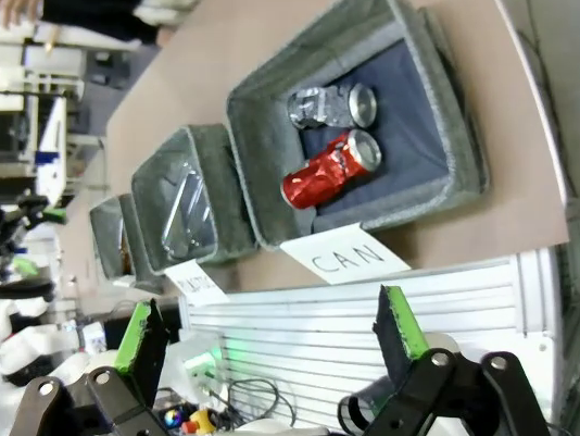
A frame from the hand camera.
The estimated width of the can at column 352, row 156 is 0.048 m.
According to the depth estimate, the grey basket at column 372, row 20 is 0.390 m from the camera.
